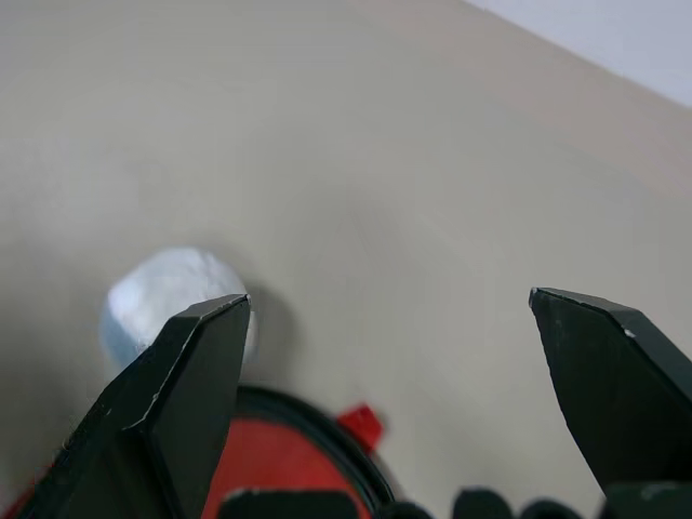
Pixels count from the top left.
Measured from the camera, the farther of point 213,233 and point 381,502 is point 213,233.
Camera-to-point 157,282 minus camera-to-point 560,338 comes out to 12.9 cm.
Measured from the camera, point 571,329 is 8.6 cm away.
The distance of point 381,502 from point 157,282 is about 15.5 cm.
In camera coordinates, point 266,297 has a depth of 26.8 cm.
